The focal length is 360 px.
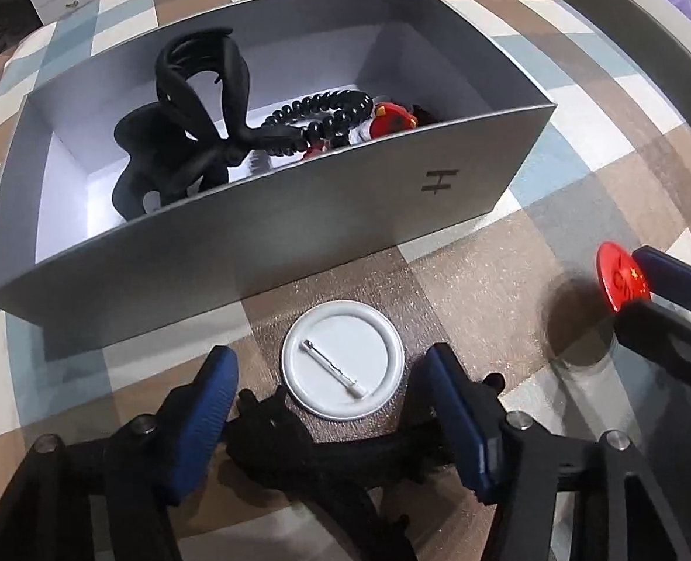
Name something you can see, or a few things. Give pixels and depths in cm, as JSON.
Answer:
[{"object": "silver cardboard box", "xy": [237, 238], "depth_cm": 9.2}]

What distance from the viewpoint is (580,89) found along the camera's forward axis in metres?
0.188

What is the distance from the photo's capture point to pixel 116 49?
0.324 feet

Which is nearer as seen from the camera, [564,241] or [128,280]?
[128,280]

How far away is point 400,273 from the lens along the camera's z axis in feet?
0.447

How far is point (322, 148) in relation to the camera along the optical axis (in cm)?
12.7

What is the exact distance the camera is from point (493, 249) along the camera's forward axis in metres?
0.141

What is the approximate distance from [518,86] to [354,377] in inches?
4.50

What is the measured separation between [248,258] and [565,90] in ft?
0.758

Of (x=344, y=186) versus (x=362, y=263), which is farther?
(x=362, y=263)

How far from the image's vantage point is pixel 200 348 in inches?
4.86

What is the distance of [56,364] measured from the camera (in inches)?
4.58

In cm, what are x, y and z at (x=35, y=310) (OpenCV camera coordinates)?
(-9.3, 1.1, 7.8)

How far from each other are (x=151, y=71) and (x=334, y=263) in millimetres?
113

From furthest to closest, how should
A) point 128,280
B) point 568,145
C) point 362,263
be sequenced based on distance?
point 568,145
point 362,263
point 128,280

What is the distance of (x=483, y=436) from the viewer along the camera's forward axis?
0.236ft

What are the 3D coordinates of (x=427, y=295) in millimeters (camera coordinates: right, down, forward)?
(31, 6, 133)

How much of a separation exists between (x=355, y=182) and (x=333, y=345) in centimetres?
5.8
